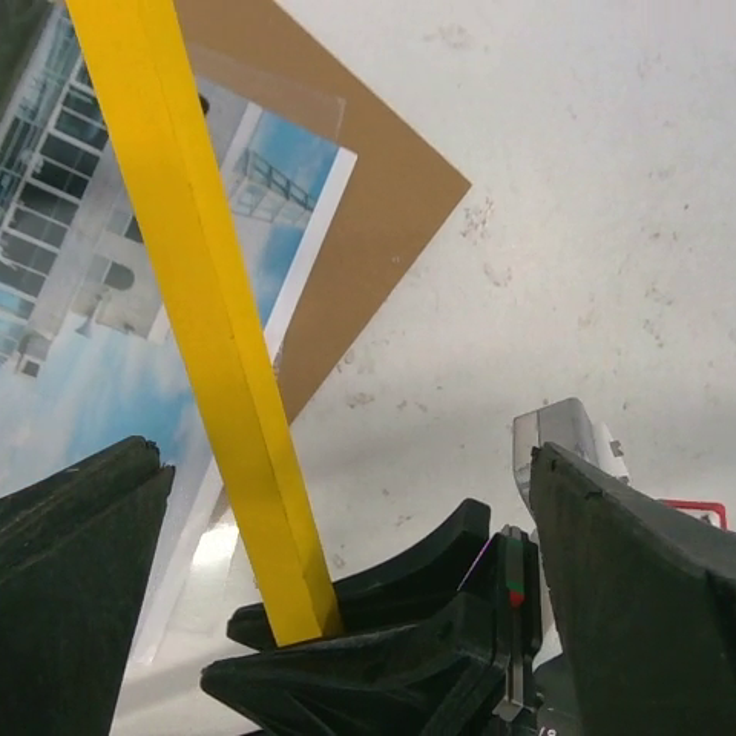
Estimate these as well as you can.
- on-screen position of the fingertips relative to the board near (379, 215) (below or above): below
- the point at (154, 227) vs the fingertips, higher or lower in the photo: higher
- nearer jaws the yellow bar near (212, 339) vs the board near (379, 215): the yellow bar
